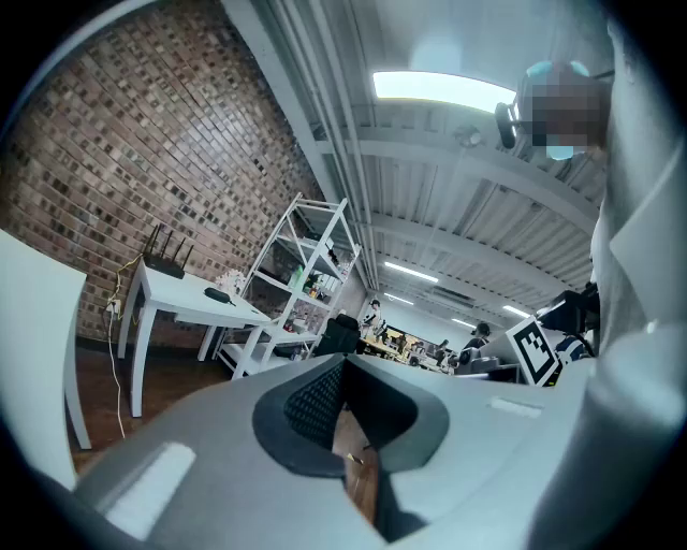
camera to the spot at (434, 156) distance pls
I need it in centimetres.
119.8
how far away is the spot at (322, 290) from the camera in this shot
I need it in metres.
1.812
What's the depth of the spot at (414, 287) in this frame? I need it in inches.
194.9
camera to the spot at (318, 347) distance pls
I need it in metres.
2.055
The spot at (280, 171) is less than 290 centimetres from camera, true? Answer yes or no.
Yes
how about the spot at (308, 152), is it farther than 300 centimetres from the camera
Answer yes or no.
No
